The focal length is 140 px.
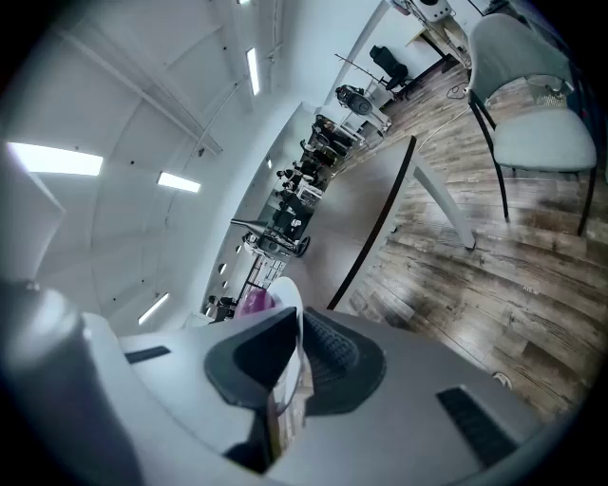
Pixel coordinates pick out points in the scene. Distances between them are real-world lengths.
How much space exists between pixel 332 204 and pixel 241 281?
5.032 meters

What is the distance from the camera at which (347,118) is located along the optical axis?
320.5cm

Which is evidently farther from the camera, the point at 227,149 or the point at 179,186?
the point at 227,149

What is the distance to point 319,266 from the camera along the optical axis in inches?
23.87

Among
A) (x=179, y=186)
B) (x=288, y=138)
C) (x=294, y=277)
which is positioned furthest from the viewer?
(x=288, y=138)

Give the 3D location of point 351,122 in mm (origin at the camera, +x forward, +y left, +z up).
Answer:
(3441, -1453, 3488)

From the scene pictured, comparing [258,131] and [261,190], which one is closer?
[258,131]

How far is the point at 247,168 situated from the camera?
3.877m

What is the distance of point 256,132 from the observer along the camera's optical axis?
366.1 cm

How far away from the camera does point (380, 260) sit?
1.290 meters

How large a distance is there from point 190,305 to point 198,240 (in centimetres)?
257.7

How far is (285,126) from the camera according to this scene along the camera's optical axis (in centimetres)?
390.5

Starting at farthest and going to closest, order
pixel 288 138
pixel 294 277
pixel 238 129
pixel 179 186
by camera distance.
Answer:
pixel 288 138, pixel 238 129, pixel 179 186, pixel 294 277

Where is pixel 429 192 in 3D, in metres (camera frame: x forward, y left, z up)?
(0.460, -0.520, 0.198)

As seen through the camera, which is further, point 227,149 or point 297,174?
point 297,174

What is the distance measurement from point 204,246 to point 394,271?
15.818ft

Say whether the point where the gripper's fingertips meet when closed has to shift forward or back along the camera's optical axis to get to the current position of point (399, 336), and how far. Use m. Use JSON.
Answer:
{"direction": "back", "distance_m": 0.050}

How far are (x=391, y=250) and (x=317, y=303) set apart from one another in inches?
42.25

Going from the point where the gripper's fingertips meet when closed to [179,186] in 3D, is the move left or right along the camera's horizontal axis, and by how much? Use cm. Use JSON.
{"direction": "left", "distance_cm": 231.6}

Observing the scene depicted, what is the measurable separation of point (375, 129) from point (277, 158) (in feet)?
10.469

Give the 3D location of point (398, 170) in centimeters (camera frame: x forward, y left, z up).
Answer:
(36.3, -28.9, 21.2)

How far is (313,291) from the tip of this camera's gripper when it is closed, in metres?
0.459

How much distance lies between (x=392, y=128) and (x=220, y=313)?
4.100 metres

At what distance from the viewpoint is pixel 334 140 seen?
3.959 m

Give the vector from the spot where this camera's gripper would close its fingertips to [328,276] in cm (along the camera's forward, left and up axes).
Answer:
(38.8, -9.6, -7.5)

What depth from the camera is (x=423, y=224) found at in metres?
0.979

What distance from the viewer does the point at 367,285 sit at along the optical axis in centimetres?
129.8
